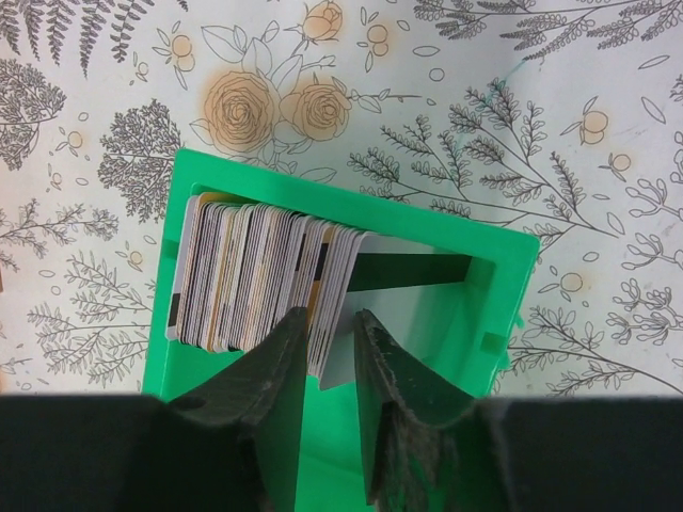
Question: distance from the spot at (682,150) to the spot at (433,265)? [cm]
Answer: Around 11.5 centimetres.

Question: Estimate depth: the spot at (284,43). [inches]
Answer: Roughly 8.4 inches.

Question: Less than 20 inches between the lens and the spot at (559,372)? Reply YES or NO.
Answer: YES.

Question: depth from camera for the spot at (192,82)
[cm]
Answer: That's 22.7 centimetres.

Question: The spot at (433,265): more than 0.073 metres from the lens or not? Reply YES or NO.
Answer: YES.

